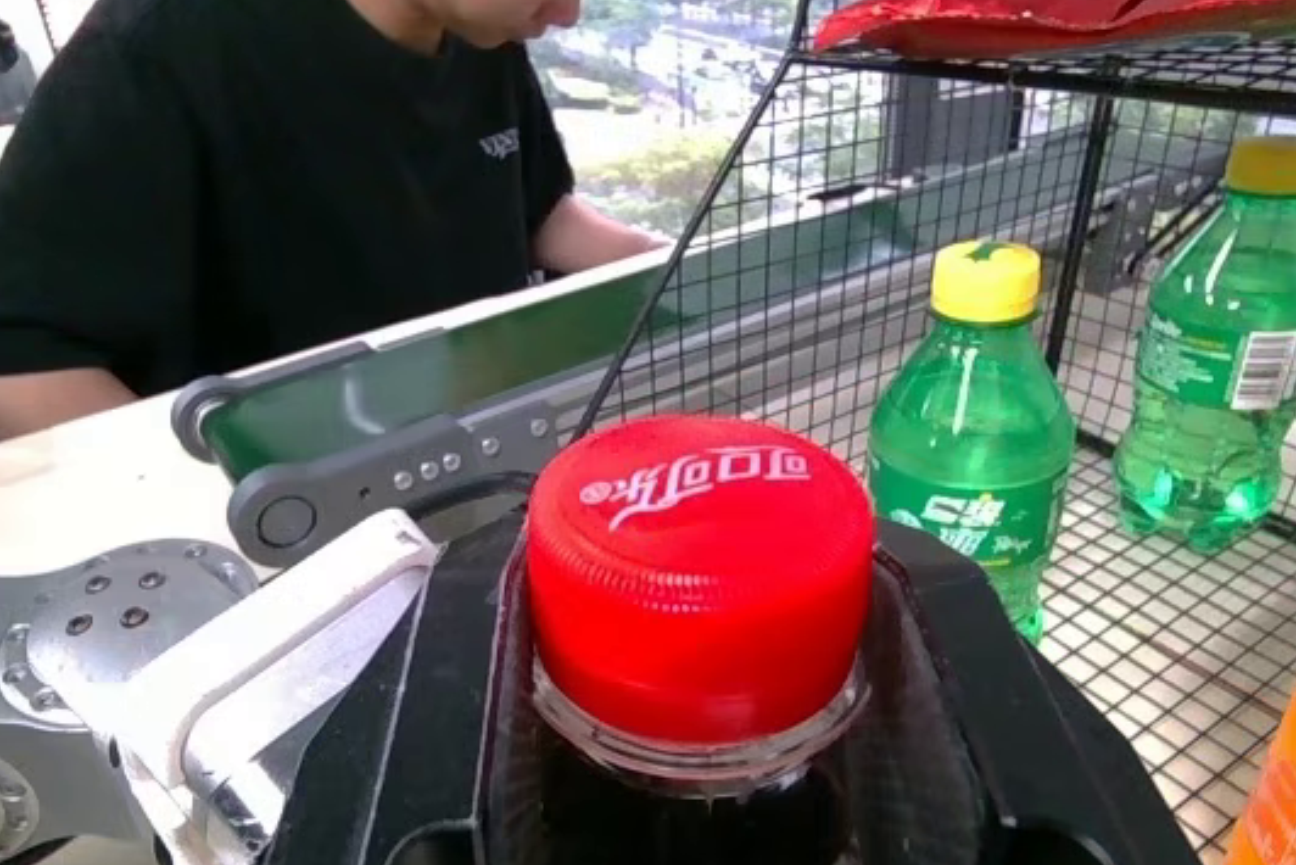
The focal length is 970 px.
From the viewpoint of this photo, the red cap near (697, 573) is 6.7 cm away.
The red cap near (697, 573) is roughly 2.5 cm across.
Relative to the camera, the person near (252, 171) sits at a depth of 69.0 cm.
